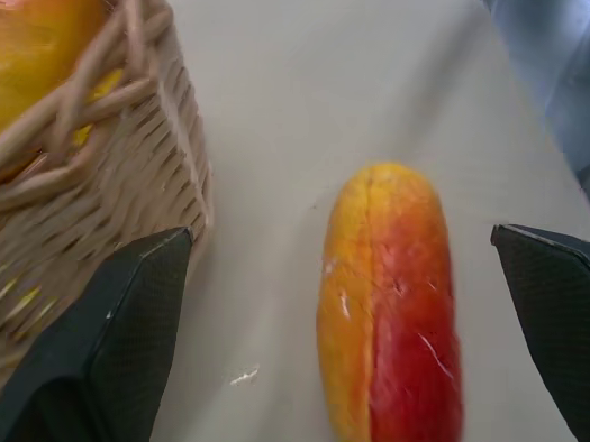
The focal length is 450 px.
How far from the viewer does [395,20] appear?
30.4 centimetres

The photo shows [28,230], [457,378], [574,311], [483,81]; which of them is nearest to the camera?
[574,311]

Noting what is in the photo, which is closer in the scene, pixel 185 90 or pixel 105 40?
pixel 105 40

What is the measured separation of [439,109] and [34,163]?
0.215 meters

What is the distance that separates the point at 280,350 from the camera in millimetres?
172

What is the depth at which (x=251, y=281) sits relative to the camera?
19.0 cm

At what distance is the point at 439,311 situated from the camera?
5.78 inches

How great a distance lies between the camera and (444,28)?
0.297m

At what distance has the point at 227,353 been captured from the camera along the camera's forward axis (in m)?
0.172

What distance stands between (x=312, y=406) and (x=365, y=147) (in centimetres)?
13.2

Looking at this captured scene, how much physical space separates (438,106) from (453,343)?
154mm

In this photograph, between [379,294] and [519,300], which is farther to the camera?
[379,294]

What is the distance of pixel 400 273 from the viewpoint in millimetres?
150

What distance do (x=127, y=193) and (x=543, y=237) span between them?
10.3 centimetres

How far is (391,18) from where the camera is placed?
0.306 m

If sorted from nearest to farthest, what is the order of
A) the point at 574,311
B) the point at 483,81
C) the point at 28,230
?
1. the point at 574,311
2. the point at 28,230
3. the point at 483,81

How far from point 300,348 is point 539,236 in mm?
109

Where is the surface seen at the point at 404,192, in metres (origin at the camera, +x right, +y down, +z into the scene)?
(0.042, -0.011, 0.171)

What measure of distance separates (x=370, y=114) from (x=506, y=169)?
77 mm

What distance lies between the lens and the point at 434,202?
0.571ft

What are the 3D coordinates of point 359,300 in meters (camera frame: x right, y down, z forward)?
(0.021, 0.026, 0.146)

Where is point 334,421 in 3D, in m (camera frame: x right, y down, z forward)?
(0.012, 0.062, 0.138)

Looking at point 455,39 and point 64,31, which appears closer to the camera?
point 64,31
